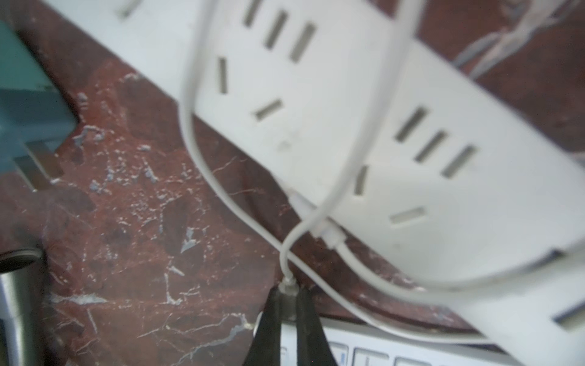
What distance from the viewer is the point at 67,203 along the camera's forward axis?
0.114m

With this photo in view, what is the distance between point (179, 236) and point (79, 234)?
7.0 cm

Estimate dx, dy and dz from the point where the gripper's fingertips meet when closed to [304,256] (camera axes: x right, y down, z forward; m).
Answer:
(0.007, -0.019, -0.005)

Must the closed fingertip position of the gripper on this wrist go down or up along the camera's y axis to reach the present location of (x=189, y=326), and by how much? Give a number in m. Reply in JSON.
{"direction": "down", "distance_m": 0.031}

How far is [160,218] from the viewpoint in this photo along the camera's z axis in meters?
0.102

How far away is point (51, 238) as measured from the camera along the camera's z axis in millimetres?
127

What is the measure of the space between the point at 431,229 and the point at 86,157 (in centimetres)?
14.6

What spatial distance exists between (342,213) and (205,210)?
0.066m

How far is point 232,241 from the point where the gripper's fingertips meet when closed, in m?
0.036

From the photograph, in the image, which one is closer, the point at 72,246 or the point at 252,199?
the point at 252,199

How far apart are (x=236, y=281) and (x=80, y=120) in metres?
0.102

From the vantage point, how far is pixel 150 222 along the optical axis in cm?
10.5

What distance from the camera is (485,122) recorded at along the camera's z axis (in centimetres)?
4.2

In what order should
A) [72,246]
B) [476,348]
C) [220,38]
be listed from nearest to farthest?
1. [220,38]
2. [476,348]
3. [72,246]

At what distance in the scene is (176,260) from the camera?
109mm

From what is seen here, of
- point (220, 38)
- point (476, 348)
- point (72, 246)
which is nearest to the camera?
point (220, 38)

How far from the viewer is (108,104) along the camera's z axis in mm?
89

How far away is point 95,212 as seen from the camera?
11.1 centimetres

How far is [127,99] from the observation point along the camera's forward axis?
0.087 m

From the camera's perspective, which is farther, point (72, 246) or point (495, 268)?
point (72, 246)

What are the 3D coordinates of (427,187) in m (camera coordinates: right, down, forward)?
(0.032, 0.002, 0.047)

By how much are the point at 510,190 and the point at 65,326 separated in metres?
0.263

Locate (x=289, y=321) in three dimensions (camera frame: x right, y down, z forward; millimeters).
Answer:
(1, 62, 96)

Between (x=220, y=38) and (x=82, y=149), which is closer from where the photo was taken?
(x=220, y=38)

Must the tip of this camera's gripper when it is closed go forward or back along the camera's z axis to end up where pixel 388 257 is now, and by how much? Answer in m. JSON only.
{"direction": "back", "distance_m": 0.040}

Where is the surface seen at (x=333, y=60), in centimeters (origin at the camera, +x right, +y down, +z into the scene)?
(1.0, -2.4, 4.4)

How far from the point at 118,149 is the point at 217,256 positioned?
6.6cm
